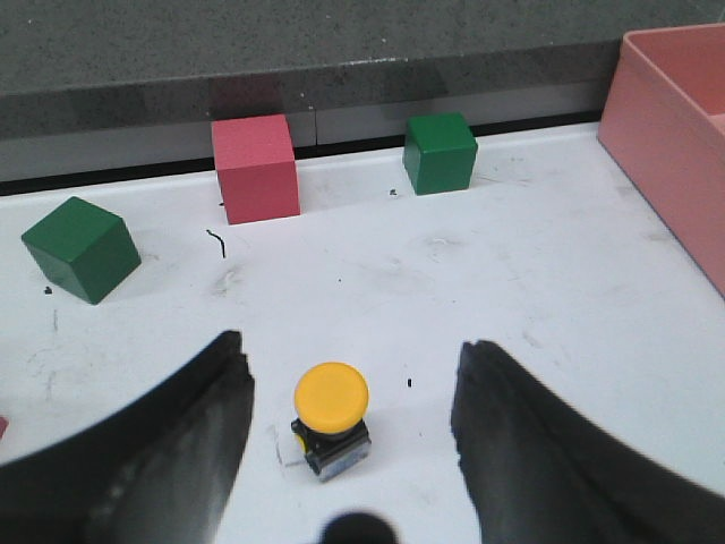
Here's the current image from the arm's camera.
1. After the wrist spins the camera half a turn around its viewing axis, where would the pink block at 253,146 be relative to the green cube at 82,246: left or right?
left
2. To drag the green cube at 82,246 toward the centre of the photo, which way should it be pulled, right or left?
right
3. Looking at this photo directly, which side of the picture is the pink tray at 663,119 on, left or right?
right
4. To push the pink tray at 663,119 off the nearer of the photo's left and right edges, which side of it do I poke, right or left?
left
